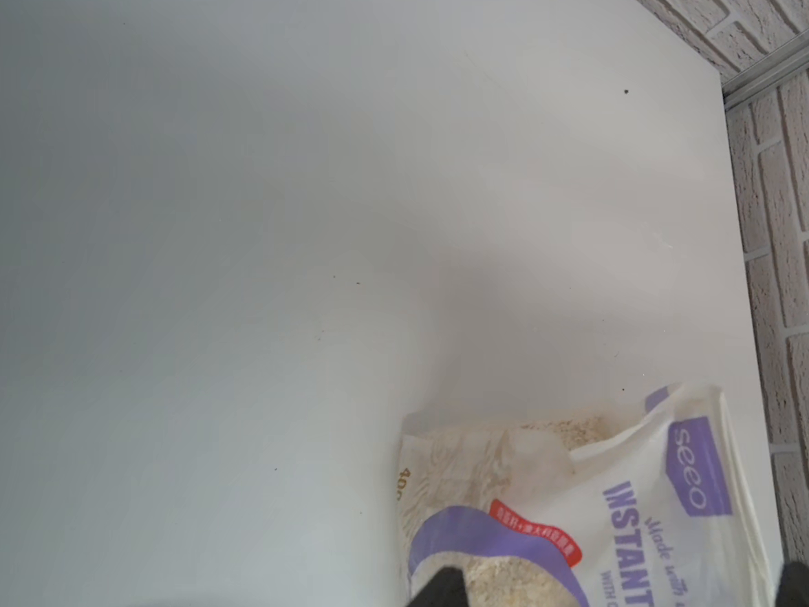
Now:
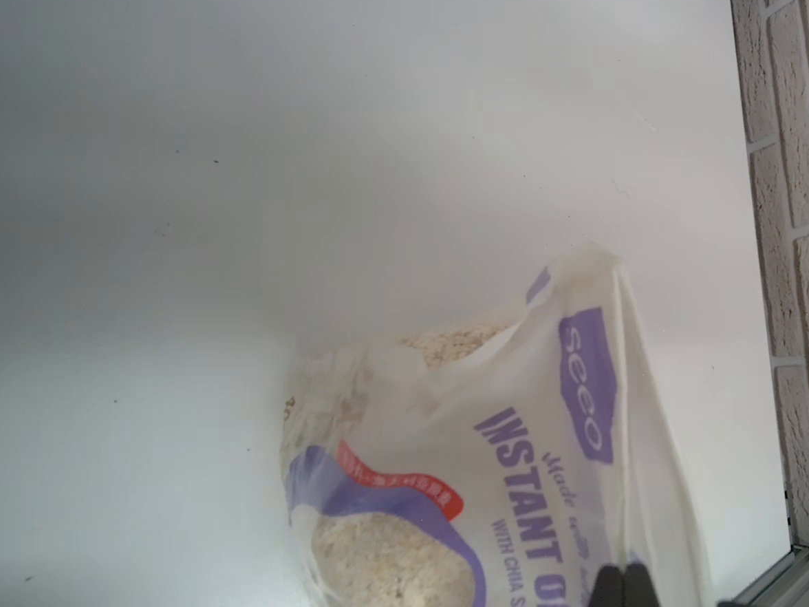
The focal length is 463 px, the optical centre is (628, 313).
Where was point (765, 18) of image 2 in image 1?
[756, 153]
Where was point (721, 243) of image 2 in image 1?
[725, 341]
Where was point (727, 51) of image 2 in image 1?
[727, 180]
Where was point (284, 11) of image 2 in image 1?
[413, 170]
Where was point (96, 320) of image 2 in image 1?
[274, 403]
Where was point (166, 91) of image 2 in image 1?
[334, 232]
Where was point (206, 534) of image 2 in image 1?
[328, 583]
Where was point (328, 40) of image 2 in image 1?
[440, 189]
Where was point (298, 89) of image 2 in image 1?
[418, 226]
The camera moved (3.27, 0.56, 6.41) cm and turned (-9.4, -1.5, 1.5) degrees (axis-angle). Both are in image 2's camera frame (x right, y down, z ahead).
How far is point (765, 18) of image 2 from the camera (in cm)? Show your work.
Match in image 1: (756, 153)
Lens distortion: small, but non-square pixels can throw off triangulation
Depth ~ 59.1 cm
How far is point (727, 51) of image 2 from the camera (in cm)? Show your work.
Match in image 1: (727, 180)
Lens distortion: small, but non-square pixels can throw off triangulation
Depth ~ 52.9 cm
